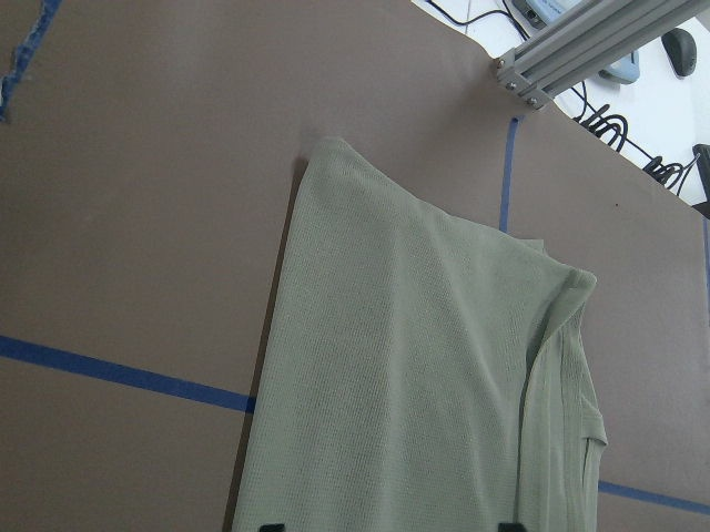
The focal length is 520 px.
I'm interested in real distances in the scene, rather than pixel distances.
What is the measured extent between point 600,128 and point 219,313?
0.63 meters

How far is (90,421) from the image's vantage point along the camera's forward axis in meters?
0.28

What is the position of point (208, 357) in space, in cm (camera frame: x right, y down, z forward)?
(-9.1, 5.4, 31.7)

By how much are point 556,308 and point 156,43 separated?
41.7cm

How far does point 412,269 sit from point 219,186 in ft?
0.55

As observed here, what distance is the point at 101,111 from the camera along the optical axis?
0.32 m

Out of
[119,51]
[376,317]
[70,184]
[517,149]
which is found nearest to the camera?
[70,184]

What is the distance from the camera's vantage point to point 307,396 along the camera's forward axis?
34.5 centimetres

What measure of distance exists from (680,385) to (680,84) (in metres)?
0.75

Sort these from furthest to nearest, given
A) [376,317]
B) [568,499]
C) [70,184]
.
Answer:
[568,499] → [376,317] → [70,184]

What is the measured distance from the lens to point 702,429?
61.4 cm

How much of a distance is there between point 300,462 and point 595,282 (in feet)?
1.22

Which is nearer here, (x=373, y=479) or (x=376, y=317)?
(x=373, y=479)

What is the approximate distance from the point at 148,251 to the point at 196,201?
0.153 ft

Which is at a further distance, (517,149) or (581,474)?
(517,149)

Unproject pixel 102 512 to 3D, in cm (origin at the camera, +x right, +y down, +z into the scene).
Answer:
(-13.2, 12.8, 26.9)

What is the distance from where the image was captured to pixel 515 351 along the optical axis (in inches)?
18.31

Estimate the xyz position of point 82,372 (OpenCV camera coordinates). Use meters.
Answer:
(-0.148, 0.056, 0.279)

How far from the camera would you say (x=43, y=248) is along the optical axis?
282 mm

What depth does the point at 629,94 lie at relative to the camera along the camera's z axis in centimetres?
92.4

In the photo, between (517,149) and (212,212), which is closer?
(212,212)

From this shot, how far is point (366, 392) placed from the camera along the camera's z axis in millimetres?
369

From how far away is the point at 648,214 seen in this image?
661 mm
